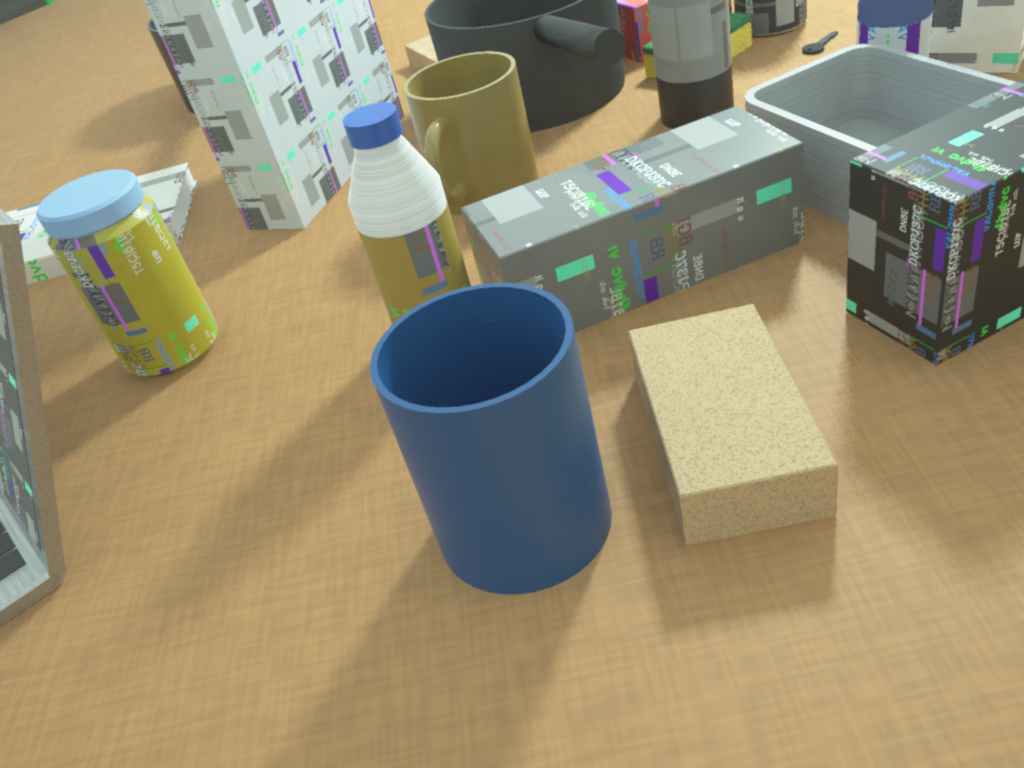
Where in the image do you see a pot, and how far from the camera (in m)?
(541, 65), 0.743 m

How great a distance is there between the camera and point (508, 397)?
0.33m

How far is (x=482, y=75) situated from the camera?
2.283ft

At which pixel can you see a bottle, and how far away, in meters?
[400, 213], 0.487 meters

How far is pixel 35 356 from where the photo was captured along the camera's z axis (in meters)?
0.41

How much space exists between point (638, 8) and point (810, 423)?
0.56 m

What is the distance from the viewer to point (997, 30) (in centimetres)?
66.4

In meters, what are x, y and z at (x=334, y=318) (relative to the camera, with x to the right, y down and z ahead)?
(-0.122, -0.045, 0.614)

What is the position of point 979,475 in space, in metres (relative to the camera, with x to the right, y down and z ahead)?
(0.208, 0.041, 0.397)

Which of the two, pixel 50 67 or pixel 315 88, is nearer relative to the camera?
pixel 315 88

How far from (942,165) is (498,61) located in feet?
1.19

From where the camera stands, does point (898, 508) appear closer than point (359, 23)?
Yes

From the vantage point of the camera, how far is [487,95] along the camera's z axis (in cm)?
63.0

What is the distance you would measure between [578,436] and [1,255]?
0.27 metres

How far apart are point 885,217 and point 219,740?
391 mm

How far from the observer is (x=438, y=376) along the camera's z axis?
0.41 meters

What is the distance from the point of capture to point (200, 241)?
75.3 centimetres

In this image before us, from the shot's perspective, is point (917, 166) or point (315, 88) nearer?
point (917, 166)

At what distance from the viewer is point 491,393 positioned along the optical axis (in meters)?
0.43
